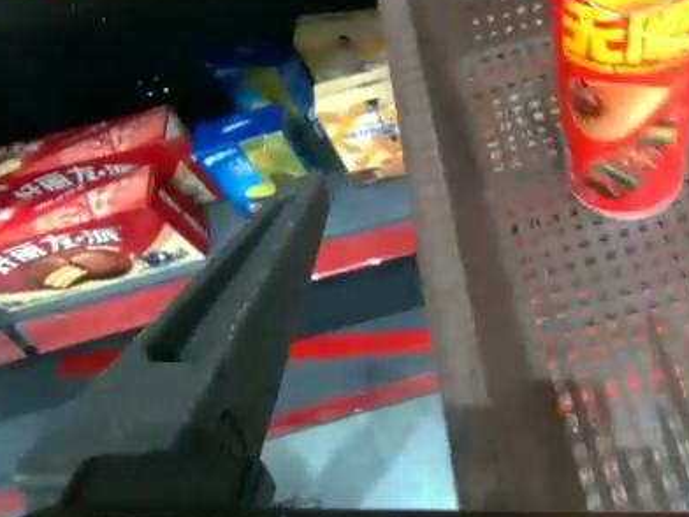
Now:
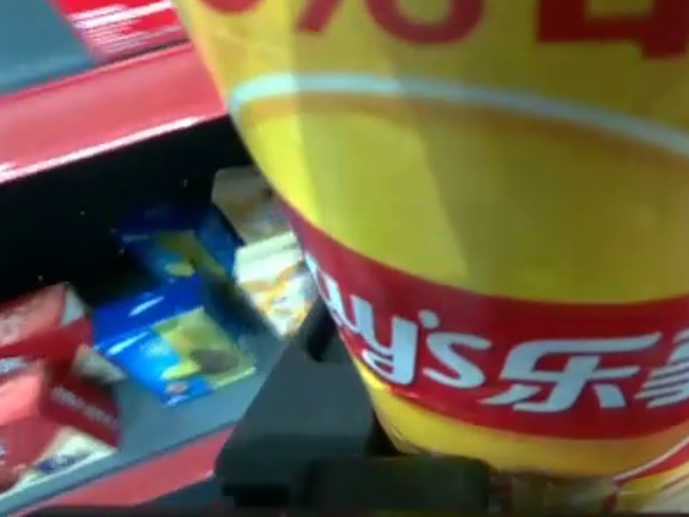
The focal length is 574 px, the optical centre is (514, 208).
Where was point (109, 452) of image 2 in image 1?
[201, 257]
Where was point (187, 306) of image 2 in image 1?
[270, 130]
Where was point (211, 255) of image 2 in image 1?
[290, 95]
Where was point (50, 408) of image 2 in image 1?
[156, 205]
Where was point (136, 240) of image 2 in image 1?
[227, 75]
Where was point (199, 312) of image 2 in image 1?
[280, 136]
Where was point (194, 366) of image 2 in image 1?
[273, 189]
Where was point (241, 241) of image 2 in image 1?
[316, 82]
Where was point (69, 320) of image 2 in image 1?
[171, 137]
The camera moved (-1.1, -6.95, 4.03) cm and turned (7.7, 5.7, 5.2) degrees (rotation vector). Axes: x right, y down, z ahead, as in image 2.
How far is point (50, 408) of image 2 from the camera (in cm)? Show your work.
Match in image 1: (156, 205)
Lens distortion: too large to triangulate
Depth ≈ 51.6 cm
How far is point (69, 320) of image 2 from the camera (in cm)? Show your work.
Match in image 1: (171, 137)
Lens distortion: too large to triangulate
Depth ≈ 55.1 cm
